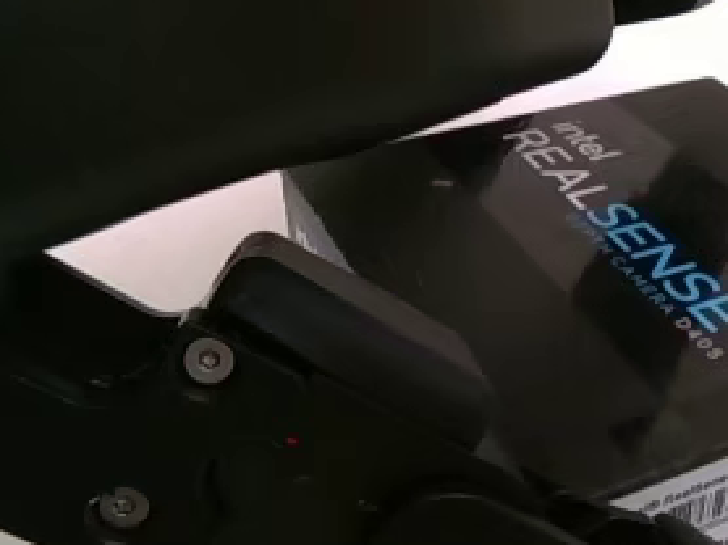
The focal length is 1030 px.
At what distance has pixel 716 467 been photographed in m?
0.112

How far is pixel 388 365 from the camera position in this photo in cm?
8.0

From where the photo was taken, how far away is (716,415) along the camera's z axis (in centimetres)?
11.6

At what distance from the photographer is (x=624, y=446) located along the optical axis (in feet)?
0.373

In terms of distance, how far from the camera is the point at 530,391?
122 mm

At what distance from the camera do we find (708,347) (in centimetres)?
12.5

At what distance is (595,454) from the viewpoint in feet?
0.372
